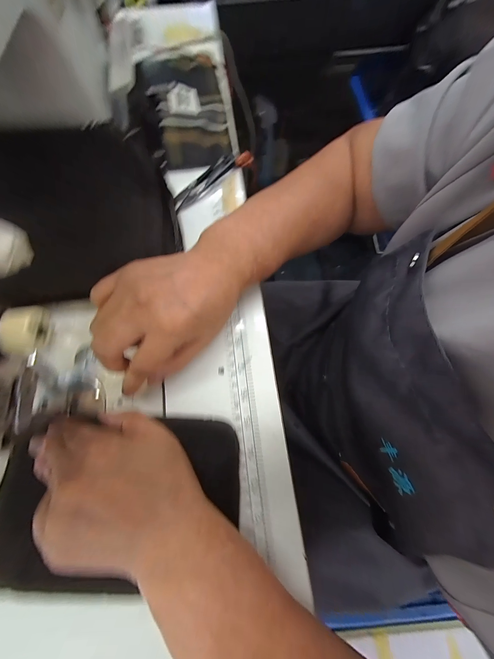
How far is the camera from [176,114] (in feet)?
0.974

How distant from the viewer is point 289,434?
341 millimetres

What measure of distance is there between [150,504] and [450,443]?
0.196m

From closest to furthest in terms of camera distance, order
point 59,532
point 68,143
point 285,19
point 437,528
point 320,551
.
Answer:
point 59,532 → point 437,528 → point 68,143 → point 320,551 → point 285,19

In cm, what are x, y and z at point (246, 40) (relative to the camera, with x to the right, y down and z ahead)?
(0.0, -57.2, 46.9)

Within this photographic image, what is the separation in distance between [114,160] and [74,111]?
57 mm

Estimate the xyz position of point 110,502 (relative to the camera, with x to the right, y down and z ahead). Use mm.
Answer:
(-85, 108, 148)

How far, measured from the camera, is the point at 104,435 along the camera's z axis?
0.175m

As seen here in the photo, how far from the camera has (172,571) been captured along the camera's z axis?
0.140 meters

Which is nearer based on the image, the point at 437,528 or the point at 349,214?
the point at 437,528

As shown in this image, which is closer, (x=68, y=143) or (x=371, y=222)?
(x=68, y=143)

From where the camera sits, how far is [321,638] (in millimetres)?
147

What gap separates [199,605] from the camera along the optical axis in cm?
13.2

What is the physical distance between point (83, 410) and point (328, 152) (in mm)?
359

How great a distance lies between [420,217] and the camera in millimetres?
203

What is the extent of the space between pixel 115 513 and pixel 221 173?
0.338 metres

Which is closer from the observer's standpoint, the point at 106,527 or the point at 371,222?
the point at 106,527

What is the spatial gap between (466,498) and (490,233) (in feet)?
0.572

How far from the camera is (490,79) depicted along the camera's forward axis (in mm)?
155

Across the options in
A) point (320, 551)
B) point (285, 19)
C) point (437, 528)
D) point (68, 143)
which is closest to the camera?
point (437, 528)

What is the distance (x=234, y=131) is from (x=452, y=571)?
0.471 meters

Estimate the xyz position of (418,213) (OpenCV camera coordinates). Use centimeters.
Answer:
(14.8, -10.1, 20.5)

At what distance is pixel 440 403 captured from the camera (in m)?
0.150
